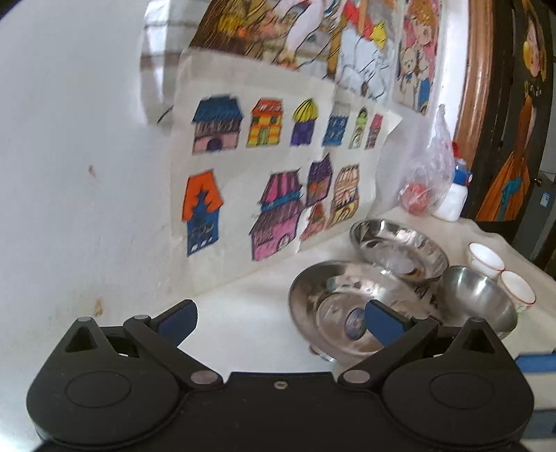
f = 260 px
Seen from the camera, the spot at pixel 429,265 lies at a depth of 353 mm.
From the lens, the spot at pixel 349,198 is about 411 mm away.
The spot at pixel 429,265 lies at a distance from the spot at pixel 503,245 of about 374 mm.
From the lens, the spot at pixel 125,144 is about 154 mm away.
